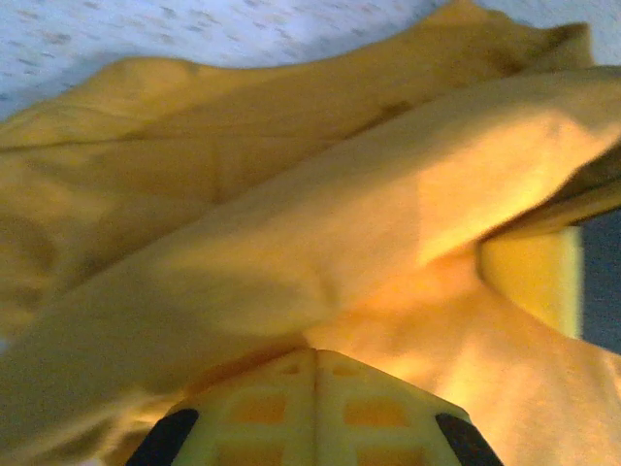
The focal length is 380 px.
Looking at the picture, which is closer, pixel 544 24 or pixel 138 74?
pixel 138 74

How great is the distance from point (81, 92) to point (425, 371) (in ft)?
0.459

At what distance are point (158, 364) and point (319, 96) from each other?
0.104 m

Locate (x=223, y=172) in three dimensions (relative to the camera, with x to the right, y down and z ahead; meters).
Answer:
(-0.028, -0.020, 0.123)

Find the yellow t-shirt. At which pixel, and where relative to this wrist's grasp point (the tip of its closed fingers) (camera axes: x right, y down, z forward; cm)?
(291, 243), offset (-0.6, -3.2, -0.1)

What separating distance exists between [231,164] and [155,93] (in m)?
0.032

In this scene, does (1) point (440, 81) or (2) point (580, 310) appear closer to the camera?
(2) point (580, 310)

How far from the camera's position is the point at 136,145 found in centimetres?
11.4

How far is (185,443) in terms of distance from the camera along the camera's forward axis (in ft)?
0.180

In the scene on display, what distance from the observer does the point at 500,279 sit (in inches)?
5.33

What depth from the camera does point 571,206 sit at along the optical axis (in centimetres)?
12.3

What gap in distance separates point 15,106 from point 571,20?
10.07 inches

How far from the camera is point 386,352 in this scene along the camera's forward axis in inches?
4.92

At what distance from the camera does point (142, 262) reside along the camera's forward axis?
89mm

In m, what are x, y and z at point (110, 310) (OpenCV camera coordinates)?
(-0.045, 0.018, 0.085)

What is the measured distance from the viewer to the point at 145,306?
0.281ft

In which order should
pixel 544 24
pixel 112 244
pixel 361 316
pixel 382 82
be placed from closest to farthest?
pixel 112 244, pixel 361 316, pixel 382 82, pixel 544 24

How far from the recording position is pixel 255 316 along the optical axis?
8.8 cm
